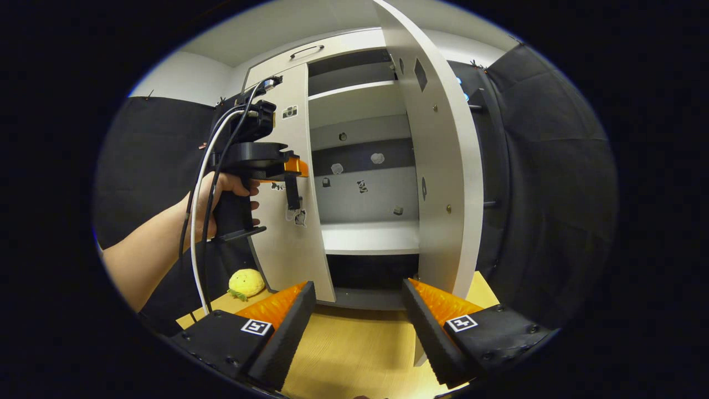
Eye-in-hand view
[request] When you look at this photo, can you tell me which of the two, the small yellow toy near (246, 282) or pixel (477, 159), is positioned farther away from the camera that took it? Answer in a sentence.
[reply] I'd go with the small yellow toy near (246, 282).
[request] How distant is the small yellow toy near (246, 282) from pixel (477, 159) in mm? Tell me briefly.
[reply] About 777mm apart.
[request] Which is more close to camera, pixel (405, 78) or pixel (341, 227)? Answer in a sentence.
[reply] It's pixel (405, 78).
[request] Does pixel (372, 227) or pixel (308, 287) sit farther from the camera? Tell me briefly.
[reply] Pixel (372, 227), I'd say.
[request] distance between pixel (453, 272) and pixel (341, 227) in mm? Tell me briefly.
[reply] Roughly 482mm in a straight line.
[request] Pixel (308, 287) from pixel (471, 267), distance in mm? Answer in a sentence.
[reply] The distance is about 139mm.
